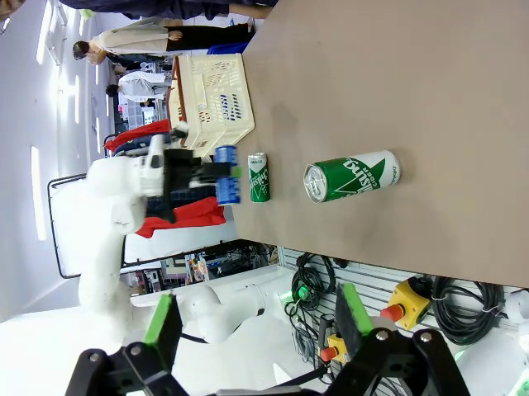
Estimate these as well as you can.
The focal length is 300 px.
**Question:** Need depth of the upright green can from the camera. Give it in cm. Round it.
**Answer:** 36 cm

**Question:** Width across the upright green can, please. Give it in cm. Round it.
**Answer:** 5 cm

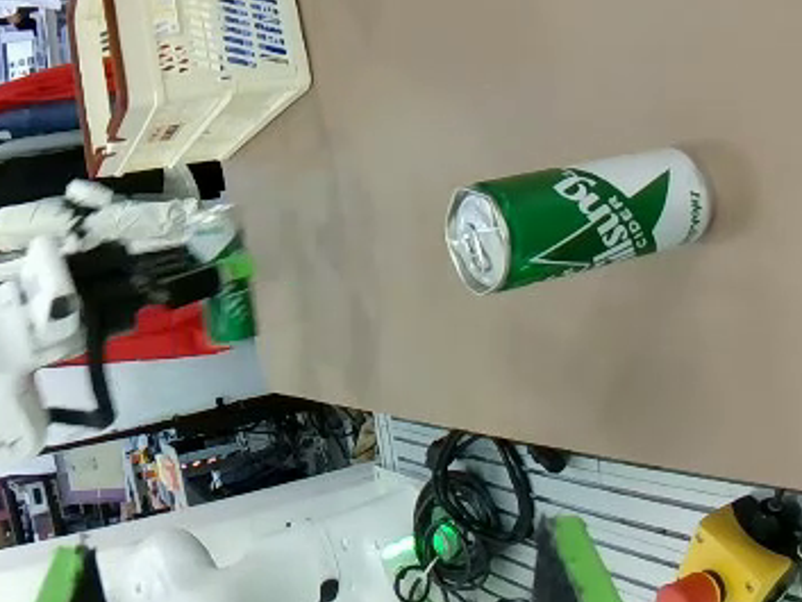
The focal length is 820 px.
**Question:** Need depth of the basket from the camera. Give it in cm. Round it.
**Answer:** 80 cm

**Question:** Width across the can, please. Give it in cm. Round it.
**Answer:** 5 cm

